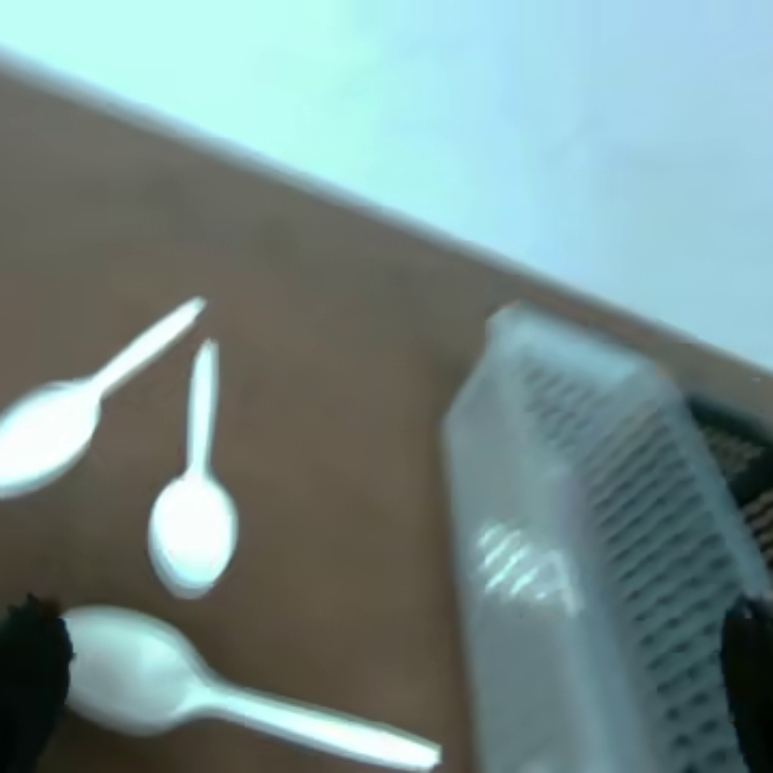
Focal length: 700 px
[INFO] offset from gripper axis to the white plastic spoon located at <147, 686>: left 90 millimetres, down 144 millimetres
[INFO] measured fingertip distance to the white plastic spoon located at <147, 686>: 205 millimetres
